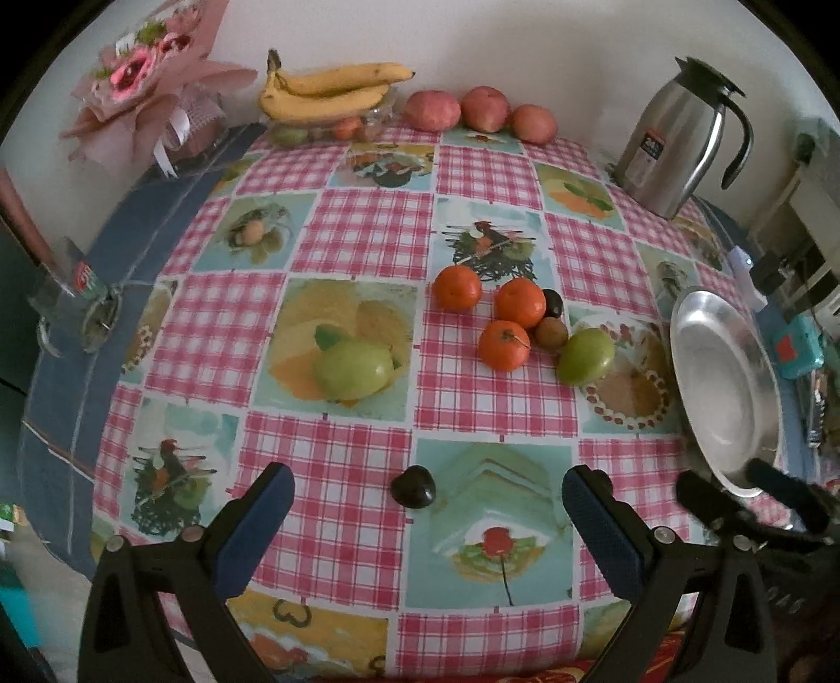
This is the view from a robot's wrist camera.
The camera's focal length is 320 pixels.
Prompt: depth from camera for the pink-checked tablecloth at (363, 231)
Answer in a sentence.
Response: The depth of the pink-checked tablecloth at (363, 231) is 11.2 in.

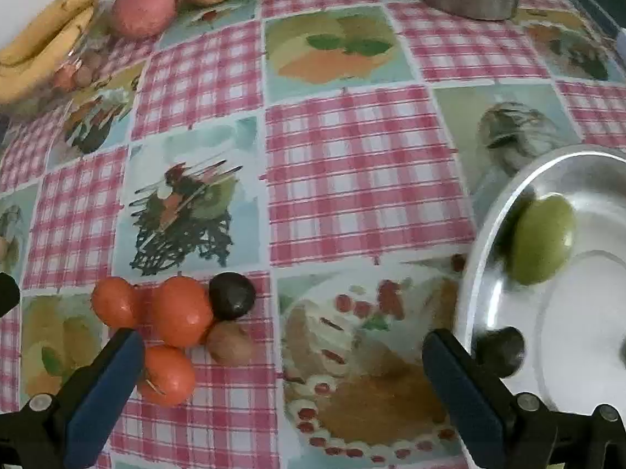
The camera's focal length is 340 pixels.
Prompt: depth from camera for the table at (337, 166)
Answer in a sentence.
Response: The depth of the table at (337, 166) is 8.3 in.

